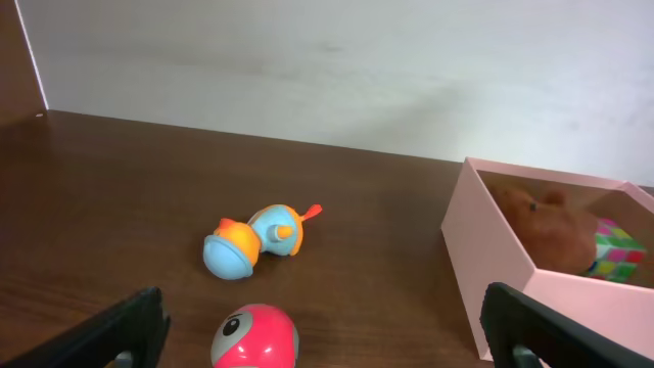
Distance-wise, which is closer to the fingertips: the brown plush or the colour cube? Reply in plain English.
Weighing the brown plush against the colour cube, the one closer to the hand is the brown plush.
Is the fingertip distance to the blue-and-orange toy shorter than 40 cm? Return a boolean.
true
